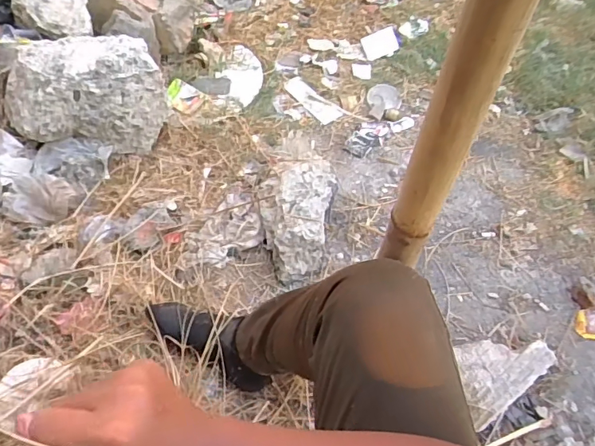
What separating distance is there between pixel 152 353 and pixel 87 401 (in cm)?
57.2

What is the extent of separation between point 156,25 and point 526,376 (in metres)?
1.142

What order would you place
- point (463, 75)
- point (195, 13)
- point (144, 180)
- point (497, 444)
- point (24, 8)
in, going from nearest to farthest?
1. point (463, 75)
2. point (497, 444)
3. point (144, 180)
4. point (24, 8)
5. point (195, 13)

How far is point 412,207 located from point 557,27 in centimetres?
127.2

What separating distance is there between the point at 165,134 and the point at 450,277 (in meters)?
0.738

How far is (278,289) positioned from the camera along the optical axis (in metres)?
0.958

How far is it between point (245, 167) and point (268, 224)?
0.217 meters

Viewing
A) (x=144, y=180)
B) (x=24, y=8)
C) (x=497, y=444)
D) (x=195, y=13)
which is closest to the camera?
(x=497, y=444)

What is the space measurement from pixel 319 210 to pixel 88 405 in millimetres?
687

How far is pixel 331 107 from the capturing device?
1267mm

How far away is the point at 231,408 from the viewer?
31.49 inches

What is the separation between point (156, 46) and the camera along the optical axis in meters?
1.252

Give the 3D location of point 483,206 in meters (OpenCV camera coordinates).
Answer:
(0.424, -0.037, 1.091)

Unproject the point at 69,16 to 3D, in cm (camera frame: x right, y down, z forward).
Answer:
(-56.8, -51.5, 119.2)

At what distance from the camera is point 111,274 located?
0.910 m

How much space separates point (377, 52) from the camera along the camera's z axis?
4.517ft

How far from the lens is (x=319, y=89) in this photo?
1.302 m

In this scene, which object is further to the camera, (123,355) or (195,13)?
(195,13)

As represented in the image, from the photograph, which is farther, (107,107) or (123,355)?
(107,107)

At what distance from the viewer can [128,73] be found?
99.2 centimetres

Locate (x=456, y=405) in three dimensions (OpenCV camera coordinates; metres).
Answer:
(0.142, 0.163, 0.427)

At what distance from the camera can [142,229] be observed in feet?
3.272

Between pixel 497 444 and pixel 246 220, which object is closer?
pixel 497 444
